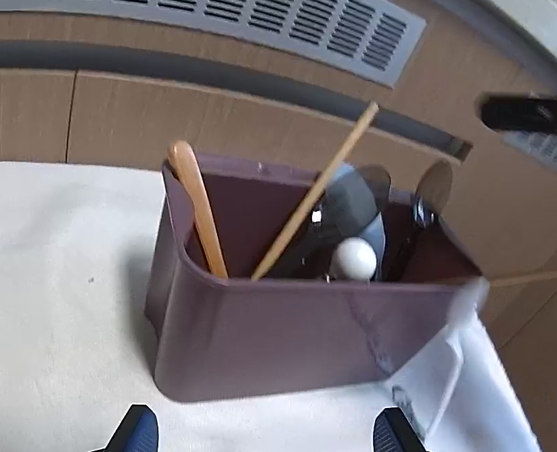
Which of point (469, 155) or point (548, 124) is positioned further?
point (469, 155)

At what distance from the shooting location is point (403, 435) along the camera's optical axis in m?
0.092

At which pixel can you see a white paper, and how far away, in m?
[438,379], 0.302 m

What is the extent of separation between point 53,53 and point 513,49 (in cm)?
46.4

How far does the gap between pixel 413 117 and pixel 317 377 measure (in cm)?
31.1

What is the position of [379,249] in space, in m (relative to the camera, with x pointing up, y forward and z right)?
(-0.013, 0.248, 0.061)

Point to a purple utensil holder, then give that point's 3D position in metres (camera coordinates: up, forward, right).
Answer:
(283,331), at (-0.049, 0.191, 0.002)

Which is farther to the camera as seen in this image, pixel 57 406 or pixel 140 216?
pixel 140 216

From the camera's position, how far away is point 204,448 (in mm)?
198

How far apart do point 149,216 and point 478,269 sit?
9.88 inches

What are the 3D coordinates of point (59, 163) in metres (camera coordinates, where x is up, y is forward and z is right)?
(0.065, 0.347, -0.200)

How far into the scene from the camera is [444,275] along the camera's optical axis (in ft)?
0.863

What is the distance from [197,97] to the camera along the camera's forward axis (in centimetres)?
35.6

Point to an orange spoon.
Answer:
(202, 213)

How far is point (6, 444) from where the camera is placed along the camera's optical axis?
0.155m

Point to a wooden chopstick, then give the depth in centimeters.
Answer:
[317,196], 22.9 centimeters

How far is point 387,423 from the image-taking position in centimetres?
9.8

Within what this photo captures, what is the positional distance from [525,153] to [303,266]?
471 millimetres

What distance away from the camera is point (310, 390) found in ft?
0.832

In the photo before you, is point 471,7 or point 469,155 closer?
point 471,7

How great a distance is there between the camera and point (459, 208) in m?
0.553
